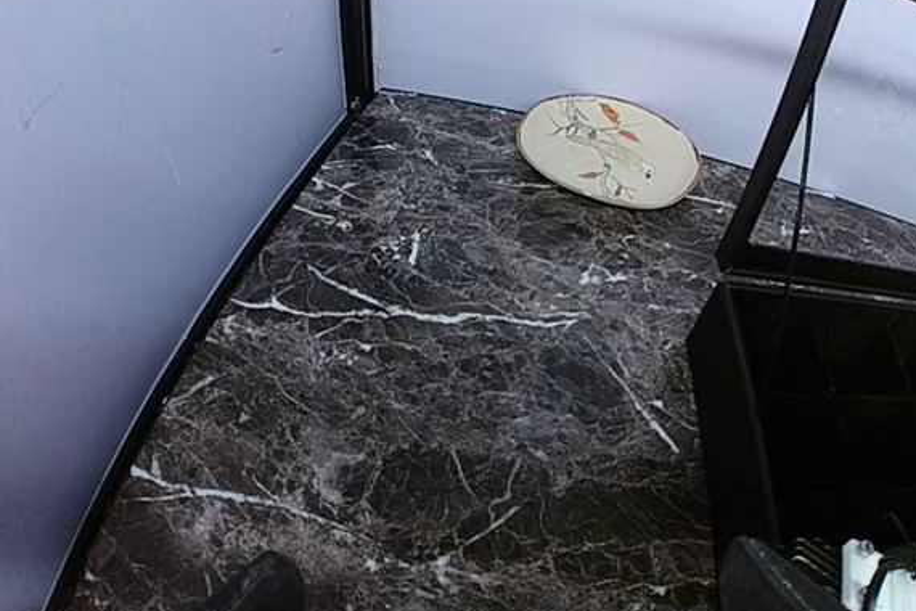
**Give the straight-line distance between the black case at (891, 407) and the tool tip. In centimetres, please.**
39.2 cm

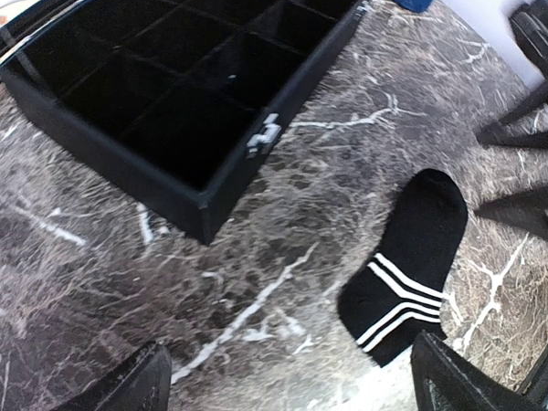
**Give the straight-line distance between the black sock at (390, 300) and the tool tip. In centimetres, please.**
16.3 cm

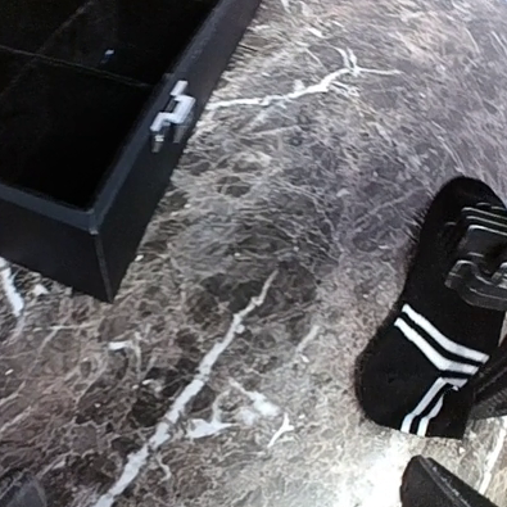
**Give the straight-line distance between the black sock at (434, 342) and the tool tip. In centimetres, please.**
17.5 cm

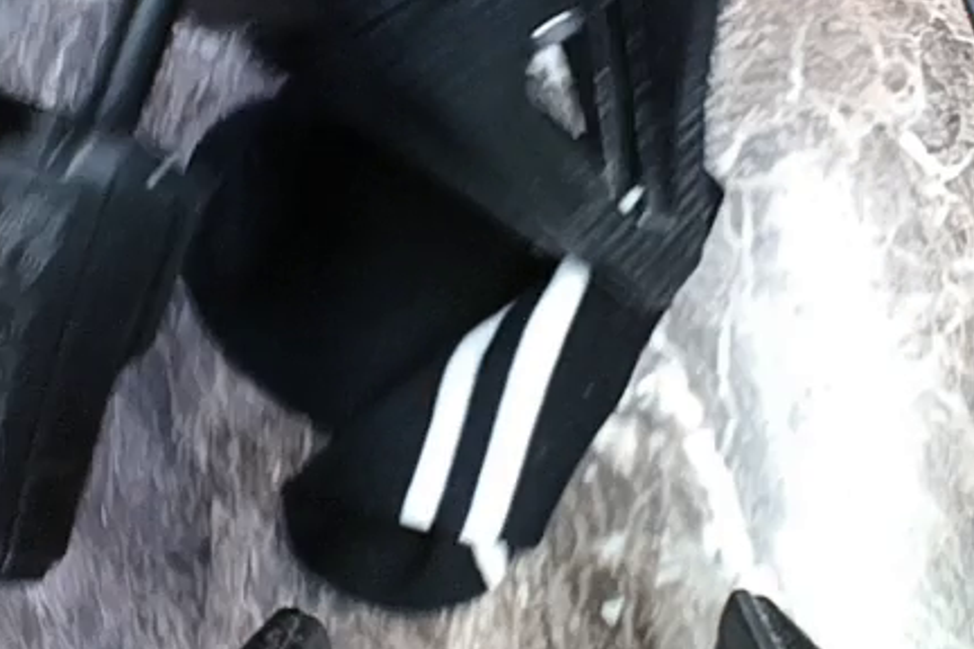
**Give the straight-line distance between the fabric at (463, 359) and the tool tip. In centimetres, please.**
4.8 cm

